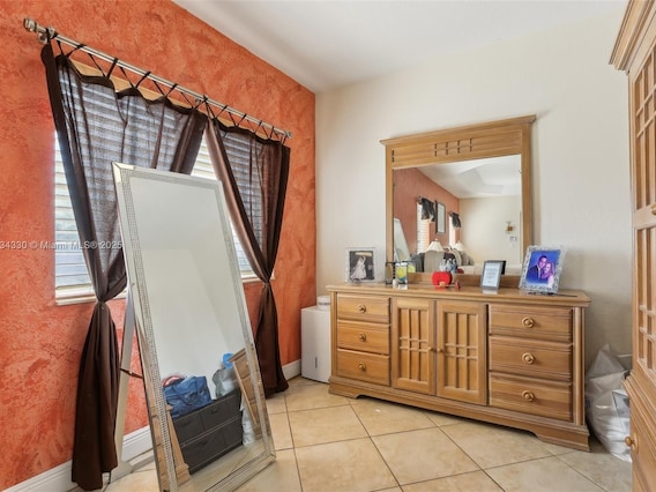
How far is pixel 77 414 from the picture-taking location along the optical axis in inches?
69.2

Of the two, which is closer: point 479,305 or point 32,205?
point 32,205

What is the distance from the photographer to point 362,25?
251 cm

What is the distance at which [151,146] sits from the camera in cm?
209

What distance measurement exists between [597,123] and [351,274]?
208cm

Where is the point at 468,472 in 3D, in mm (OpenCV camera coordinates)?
(720, 1160, 1819)

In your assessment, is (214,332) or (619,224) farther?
(619,224)

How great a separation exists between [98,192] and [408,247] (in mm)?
2216

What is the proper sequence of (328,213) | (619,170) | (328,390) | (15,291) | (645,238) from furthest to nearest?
(328,213) > (328,390) > (619,170) > (15,291) > (645,238)

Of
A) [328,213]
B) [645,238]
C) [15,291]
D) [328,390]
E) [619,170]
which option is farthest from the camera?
[328,213]

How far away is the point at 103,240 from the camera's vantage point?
1843 millimetres

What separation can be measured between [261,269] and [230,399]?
3.82 feet

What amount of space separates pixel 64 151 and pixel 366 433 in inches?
87.5

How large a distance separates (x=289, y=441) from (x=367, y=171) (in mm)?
2252

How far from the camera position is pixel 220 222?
81.3 inches

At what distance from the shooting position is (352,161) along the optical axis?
11.1 feet

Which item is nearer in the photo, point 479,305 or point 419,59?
point 479,305

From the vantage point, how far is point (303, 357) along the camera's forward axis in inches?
129

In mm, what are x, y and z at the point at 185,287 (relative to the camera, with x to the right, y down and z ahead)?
(-699, 202, 1819)

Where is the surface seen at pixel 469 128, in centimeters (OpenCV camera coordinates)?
(110, -91, 275)

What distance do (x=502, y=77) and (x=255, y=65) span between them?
6.30ft

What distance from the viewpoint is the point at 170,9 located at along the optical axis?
2294 millimetres

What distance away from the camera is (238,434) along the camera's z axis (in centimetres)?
189
